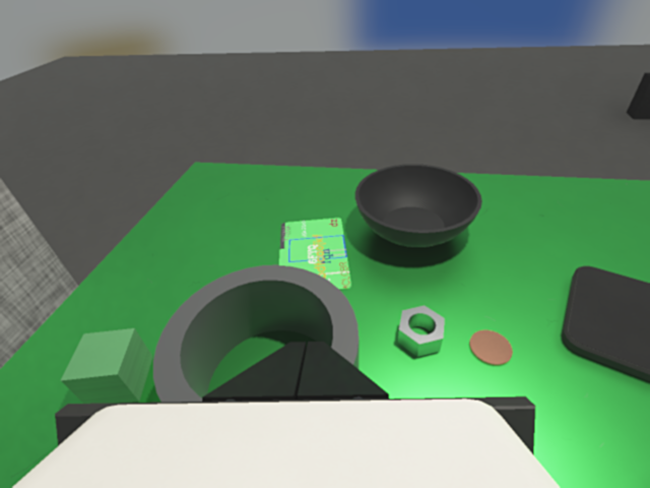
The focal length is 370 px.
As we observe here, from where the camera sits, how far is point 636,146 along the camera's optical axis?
7.015 feet

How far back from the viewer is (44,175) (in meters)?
2.348

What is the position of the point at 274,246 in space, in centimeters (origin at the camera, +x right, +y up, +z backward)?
(-4.2, -0.2, -31.1)

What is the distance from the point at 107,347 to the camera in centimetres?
20.7

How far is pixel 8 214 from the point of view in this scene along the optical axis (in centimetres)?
55.5

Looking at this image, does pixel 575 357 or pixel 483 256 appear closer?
pixel 575 357

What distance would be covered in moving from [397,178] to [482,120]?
8.420 ft

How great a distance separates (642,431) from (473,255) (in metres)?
0.140

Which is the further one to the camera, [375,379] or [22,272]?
[22,272]

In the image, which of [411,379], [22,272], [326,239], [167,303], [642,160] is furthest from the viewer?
[642,160]

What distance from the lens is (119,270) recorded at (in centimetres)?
30.0

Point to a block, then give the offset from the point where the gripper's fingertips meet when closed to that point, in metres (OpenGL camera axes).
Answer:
(109, 367), offset (-0.108, -0.018, -0.038)

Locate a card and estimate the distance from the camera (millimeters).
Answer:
(316, 249), 303 millimeters

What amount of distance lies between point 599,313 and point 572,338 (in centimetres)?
3.0

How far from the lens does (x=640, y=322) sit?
222 mm

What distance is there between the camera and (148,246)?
0.322m

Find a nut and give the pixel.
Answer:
(425,321)

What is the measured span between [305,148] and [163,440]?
2.408m

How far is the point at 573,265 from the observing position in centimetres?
27.2

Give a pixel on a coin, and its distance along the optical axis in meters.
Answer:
[491,348], 0.222 meters

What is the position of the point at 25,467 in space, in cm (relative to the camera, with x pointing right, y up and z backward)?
(-15.4, -11.5, -19.0)

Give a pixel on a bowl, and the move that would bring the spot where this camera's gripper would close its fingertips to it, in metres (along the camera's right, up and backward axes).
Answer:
[417,203], offset (0.092, 0.084, -0.175)
